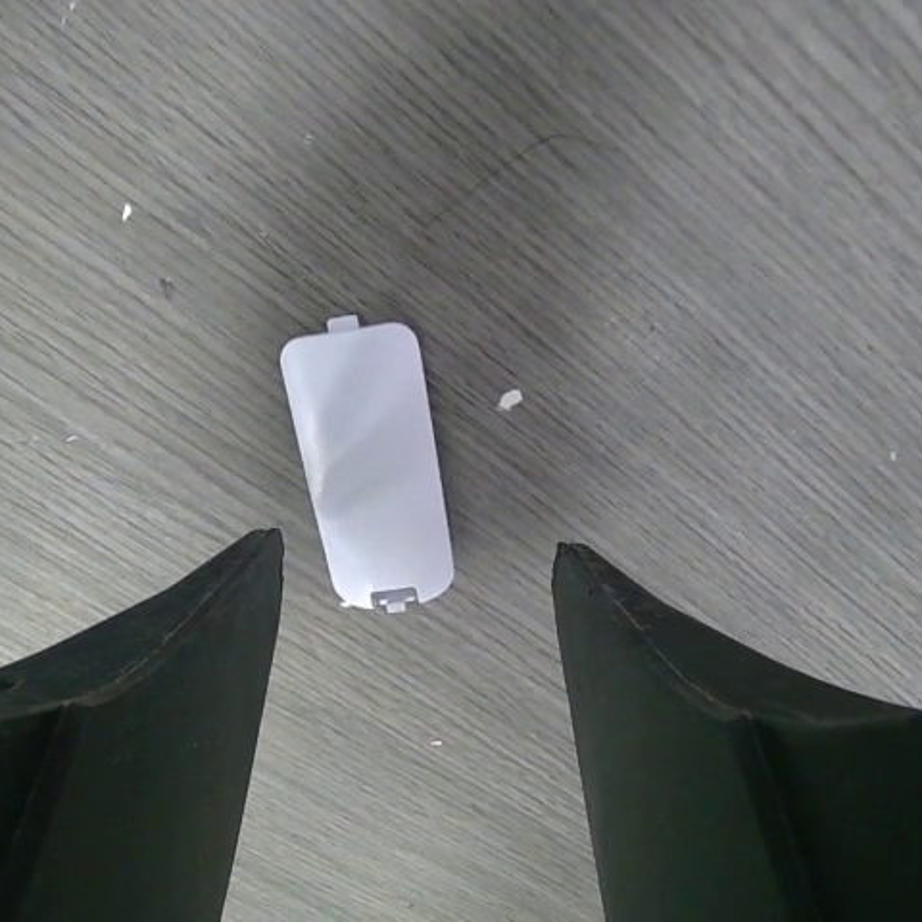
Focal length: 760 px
1. Planning a pinch grasp on the back cover: how wide is it in cm? Tell me briefly.
Maybe 2.8 cm.
2. How far away does the back cover sit from the point where this was shot in cm? Tell me briefly.
About 15.5 cm.
3. Whats the length of the back cover
[cm] Answer in a sentence.
It measures roughly 6.4 cm.
